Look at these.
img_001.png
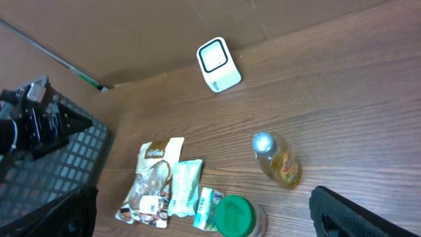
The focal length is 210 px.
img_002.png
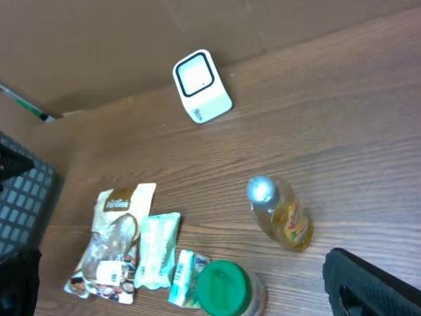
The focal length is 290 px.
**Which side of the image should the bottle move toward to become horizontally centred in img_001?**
left

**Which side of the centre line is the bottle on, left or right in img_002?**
right

